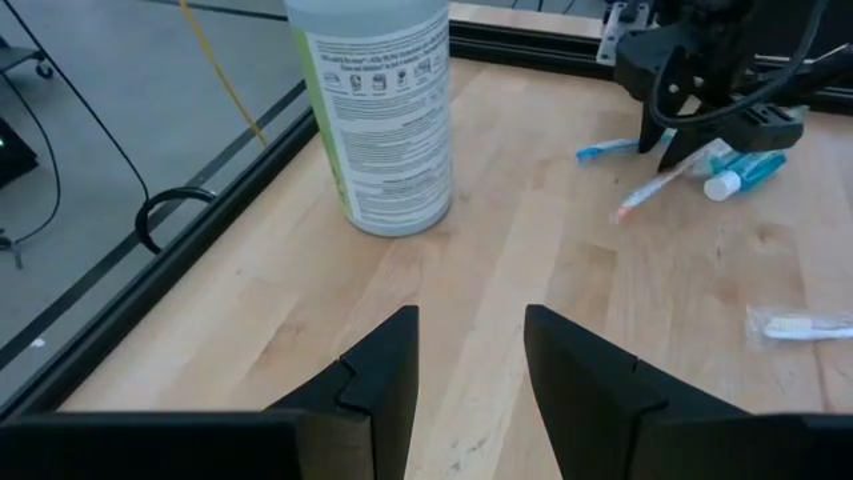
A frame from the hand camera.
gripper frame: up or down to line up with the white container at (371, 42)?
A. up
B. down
A
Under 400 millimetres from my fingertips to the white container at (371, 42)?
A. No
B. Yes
B
